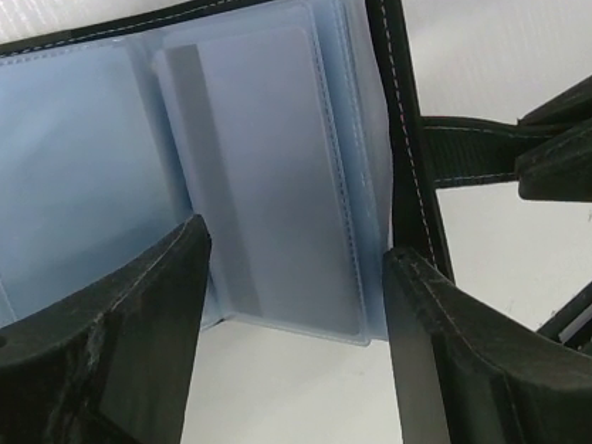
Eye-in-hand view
Q1. Am I right that the spot at pixel (524, 404) is closer to the camera than the spot at pixel (66, 213), or not?
A1. Yes

Q2. Am I right that the spot at pixel (355, 443) is closer to the camera than the greyish credit card at (251, 176), or not?
A2. No

Q3. Am I right that the spot at pixel (547, 263) is closer to the camera than the spot at pixel (430, 423), or not?
A3. No

Q4. Compute the depth of the spot at pixel (0, 314) in camera coordinates. Measure in metres. Number only.
A4. 0.156

Q5. What's the depth of the spot at pixel (225, 111) in this frame in metres? Number only.
A5. 0.151

Q6. Q: distance between the greyish credit card at (251, 176) and the spot at pixel (0, 314) in metres? Number only.
A6. 0.079

